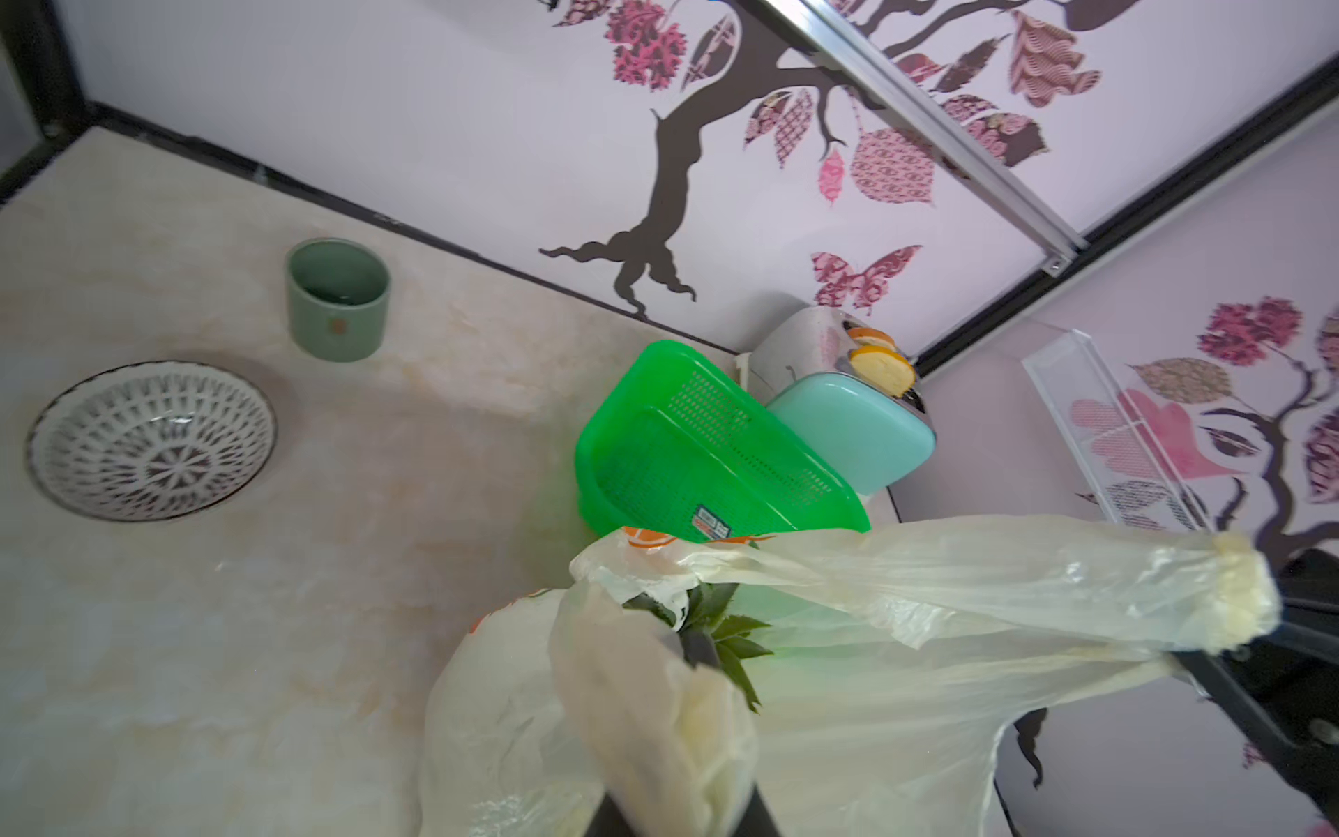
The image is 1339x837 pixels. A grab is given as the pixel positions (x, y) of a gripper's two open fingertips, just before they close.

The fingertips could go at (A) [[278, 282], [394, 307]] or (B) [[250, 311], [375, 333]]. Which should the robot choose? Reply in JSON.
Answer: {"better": "A", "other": "slips"}

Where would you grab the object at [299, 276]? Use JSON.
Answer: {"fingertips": [[277, 285], [394, 304]]}

